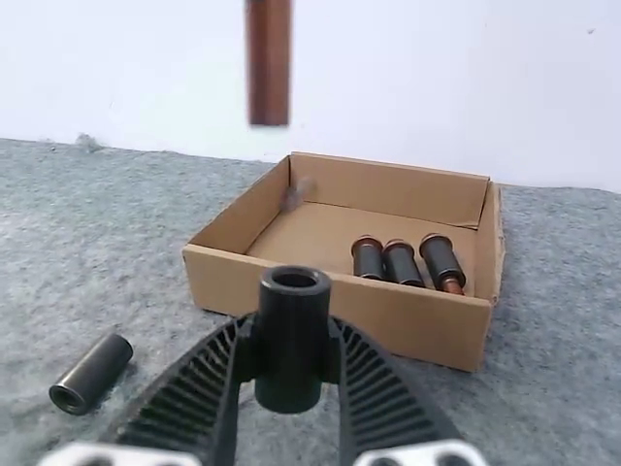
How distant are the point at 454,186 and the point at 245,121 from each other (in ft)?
0.743

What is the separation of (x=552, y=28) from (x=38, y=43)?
1.619ft

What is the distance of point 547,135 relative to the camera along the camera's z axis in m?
0.367

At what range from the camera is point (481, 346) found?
0.203 meters

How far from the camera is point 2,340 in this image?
23.1cm

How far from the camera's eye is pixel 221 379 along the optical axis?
0.095 m

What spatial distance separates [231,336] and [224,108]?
14.57 inches

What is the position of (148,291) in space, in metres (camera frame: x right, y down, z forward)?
(-0.103, 0.035, 0.264)

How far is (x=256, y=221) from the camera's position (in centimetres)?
30.3

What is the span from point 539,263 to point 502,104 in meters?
0.151

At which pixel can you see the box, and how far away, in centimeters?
(388, 317), 21.3 centimeters

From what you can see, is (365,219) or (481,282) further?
(365,219)

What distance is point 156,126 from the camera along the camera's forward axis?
47.3 centimetres

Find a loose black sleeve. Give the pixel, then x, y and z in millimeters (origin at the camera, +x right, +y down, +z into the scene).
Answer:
(93, 372), at (-103, 63, 200)

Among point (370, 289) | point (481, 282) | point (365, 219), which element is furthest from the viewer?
point (365, 219)

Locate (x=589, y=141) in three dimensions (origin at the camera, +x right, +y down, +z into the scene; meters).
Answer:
(0.221, -0.076, 0.361)

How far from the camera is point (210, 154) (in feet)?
1.549

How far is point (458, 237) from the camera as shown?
1.033ft

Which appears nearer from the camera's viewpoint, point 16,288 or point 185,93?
point 16,288
